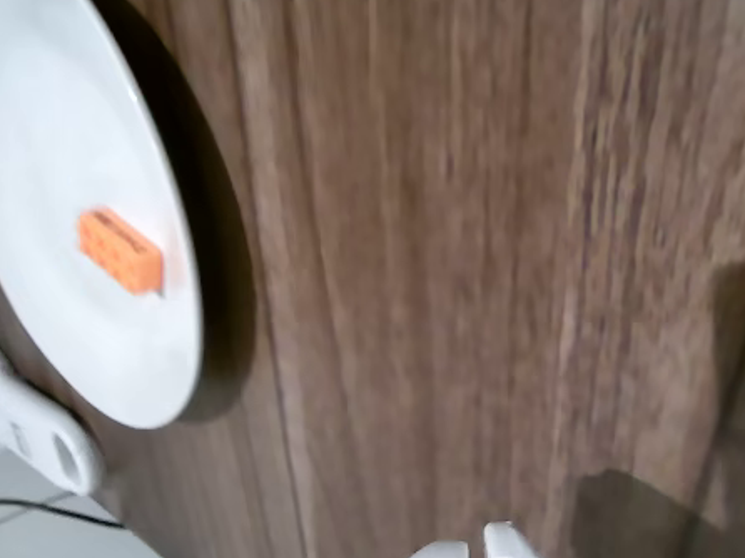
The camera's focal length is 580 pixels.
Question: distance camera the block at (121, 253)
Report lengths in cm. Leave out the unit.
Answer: 22.1

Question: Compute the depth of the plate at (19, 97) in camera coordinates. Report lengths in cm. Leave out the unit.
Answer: 24.7

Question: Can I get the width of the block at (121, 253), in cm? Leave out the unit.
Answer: 2.0

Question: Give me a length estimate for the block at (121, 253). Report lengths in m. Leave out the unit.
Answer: 0.042

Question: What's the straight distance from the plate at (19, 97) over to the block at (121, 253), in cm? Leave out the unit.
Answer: 9.4

